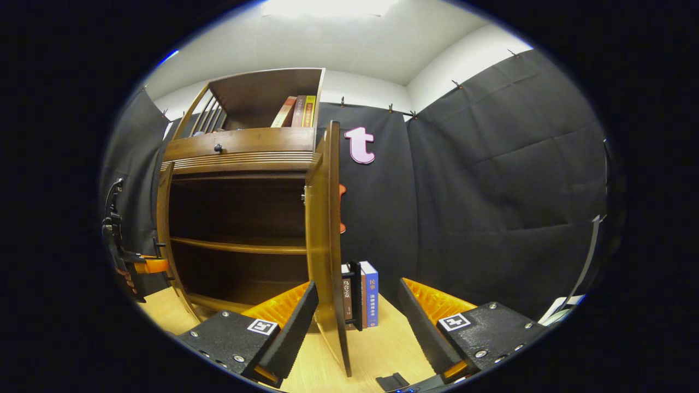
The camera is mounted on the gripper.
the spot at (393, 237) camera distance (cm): 102.8
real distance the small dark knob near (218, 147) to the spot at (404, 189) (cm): 102.4
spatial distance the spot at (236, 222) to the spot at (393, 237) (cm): 89.4
